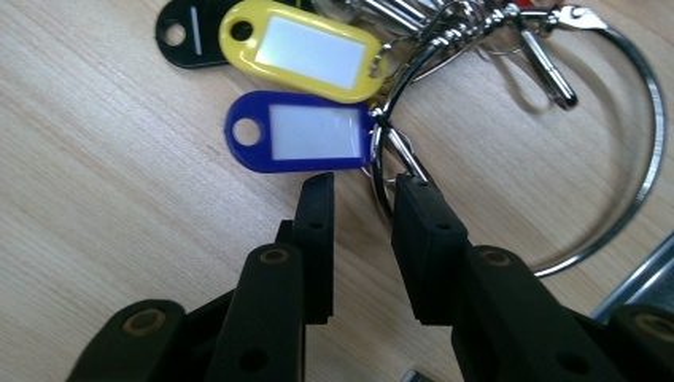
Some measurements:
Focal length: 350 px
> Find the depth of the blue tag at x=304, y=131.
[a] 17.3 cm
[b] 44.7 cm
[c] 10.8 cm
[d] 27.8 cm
[c] 10.8 cm
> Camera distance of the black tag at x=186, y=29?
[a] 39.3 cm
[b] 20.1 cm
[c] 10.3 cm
[c] 10.3 cm
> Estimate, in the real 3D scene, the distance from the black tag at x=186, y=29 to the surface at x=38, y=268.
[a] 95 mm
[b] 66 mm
[a] 95 mm
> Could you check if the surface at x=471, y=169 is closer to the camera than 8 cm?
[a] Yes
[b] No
[b] No
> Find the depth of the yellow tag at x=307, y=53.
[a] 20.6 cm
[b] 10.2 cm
[b] 10.2 cm
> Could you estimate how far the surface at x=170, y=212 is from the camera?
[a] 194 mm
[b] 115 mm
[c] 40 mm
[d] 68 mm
[b] 115 mm
